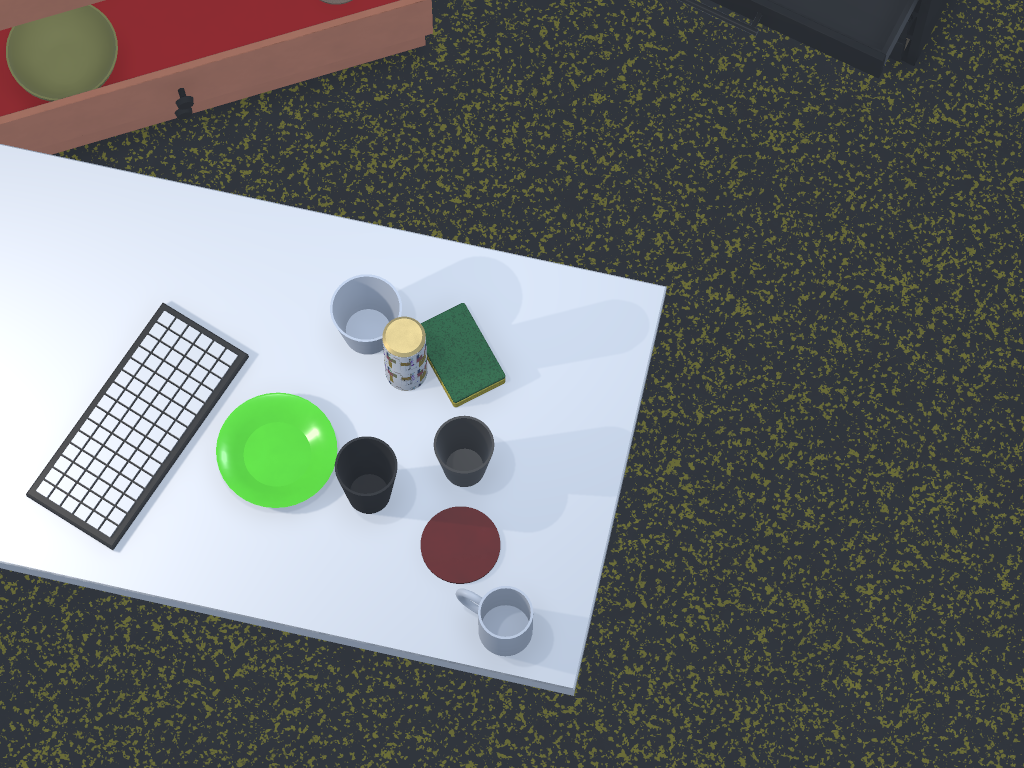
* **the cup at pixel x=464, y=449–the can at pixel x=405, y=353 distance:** 0.17 meters
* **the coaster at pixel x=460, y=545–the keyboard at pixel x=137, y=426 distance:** 0.43 meters
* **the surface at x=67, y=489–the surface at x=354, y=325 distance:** 0.42 meters
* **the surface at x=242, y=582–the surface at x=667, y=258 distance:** 1.33 meters
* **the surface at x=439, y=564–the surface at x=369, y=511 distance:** 0.11 meters
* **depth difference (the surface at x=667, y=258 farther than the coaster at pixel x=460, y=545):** 1.11 meters
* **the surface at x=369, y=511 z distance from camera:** 4.52 meters
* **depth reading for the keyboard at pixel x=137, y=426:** 4.55 meters
